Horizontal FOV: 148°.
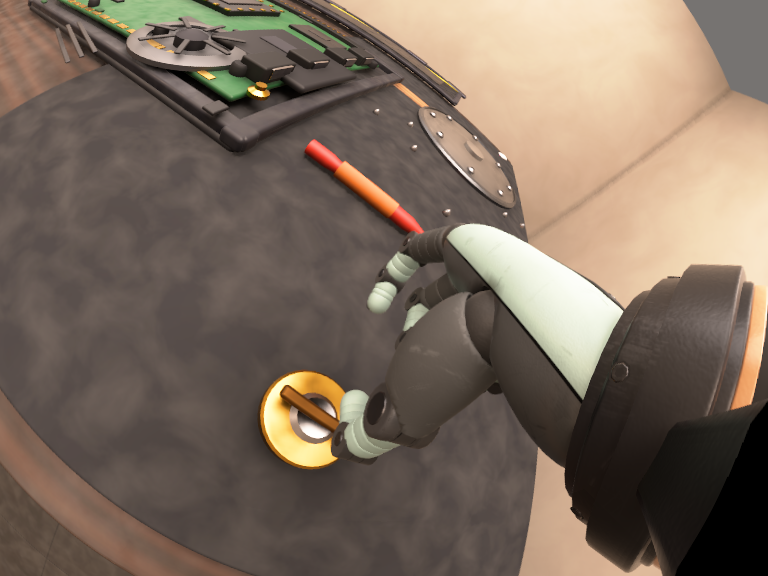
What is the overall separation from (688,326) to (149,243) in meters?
0.288

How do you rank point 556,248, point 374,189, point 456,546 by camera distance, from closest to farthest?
point 456,546 → point 374,189 → point 556,248

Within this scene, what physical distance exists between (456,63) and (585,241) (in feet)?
4.370

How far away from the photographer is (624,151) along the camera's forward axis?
4.448ft

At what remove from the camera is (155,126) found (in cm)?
22.9

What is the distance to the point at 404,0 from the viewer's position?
1173mm

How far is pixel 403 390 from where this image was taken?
0.275 ft

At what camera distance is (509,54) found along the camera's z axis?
1.251m

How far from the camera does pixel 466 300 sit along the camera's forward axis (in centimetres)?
8.5

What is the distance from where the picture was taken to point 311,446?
176 millimetres

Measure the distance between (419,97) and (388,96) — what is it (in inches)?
9.25

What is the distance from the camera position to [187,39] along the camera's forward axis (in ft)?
0.813

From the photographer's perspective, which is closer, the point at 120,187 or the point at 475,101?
the point at 120,187

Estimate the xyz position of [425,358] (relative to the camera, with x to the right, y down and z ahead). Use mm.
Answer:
(11, 19, 79)

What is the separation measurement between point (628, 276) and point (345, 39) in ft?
5.006

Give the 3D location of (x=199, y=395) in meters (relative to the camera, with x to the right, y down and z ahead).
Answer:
(-0.128, 0.074, 0.169)

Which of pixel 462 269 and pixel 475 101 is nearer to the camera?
pixel 462 269

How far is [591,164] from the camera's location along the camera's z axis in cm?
151.9

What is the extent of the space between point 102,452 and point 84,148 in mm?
280

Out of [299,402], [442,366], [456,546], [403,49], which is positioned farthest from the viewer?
[403,49]

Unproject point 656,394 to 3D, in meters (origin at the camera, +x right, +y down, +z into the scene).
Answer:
(0.036, 0.014, 0.026)

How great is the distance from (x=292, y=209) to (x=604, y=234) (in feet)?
5.836

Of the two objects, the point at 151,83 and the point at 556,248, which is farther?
the point at 556,248
